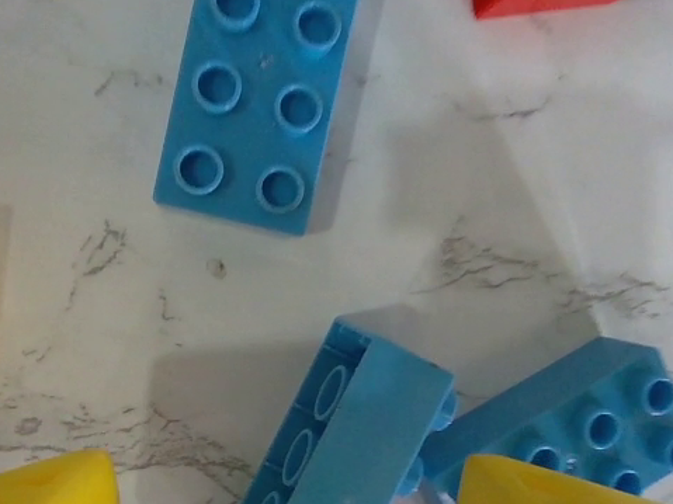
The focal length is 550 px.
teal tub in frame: false
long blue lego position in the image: (257, 96)
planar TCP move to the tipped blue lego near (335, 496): right 9 millimetres and down 11 millimetres
